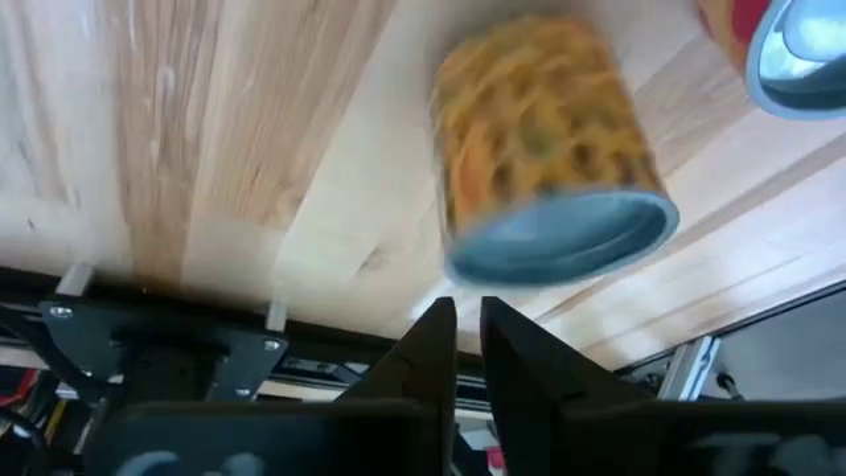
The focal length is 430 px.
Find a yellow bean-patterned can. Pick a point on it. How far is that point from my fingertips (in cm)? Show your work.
Where the fingertips would meet: at (466, 317), depth ≈ 11.0 cm
Yellow bean-patterned can: at (538, 132), depth ≈ 10.9 cm
Forward = object depth - fingertip depth = 10.9 - 11.0 = -0.1 cm
Right of the fingertips ≈ 1.8 cm
Down from the fingertips ≈ -4.7 cm
Total distance = sqrt(forward^2 + right^2 + down^2) = sqrt((-0.1)^2 + 1.8^2 + (-4.7)^2) = 5.0 cm
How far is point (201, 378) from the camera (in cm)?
25.9
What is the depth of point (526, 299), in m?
0.280
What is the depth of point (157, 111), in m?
0.153
